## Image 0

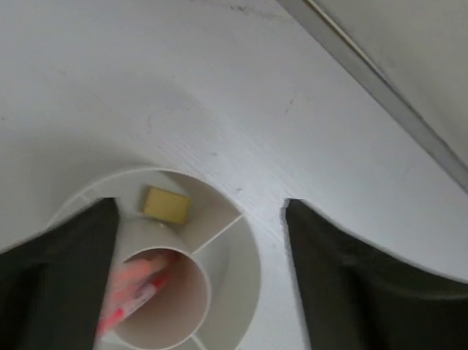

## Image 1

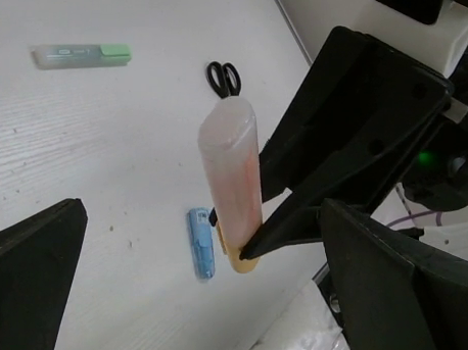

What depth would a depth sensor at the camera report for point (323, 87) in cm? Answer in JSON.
{"result_cm": 20.9}
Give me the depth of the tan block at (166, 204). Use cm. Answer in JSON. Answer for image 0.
{"result_cm": 30.4}
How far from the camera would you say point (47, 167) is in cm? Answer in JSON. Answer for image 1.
{"result_cm": 38.9}
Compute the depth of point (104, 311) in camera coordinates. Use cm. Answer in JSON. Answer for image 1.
{"result_cm": 38.3}
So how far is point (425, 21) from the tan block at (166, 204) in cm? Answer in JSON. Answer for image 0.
{"result_cm": 25.2}
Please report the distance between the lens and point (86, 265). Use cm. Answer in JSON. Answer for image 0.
{"result_cm": 11.2}
